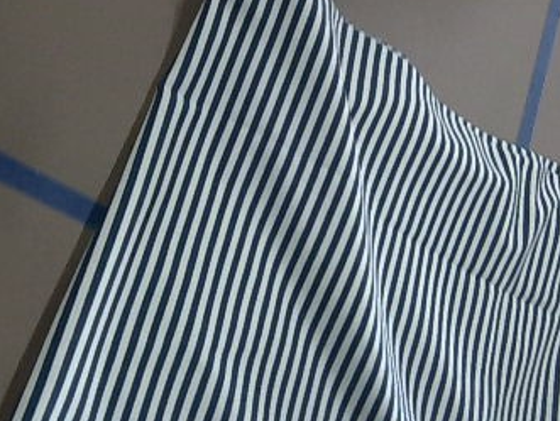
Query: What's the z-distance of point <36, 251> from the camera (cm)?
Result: The depth is 27.8cm.
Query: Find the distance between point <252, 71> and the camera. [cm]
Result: The depth is 32.9cm.
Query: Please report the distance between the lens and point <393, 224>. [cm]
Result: Somewhere near 36.5cm.
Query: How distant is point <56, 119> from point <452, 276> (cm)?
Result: roughly 20.1cm
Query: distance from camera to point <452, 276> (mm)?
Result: About 382mm.
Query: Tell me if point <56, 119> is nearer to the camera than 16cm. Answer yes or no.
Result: No.
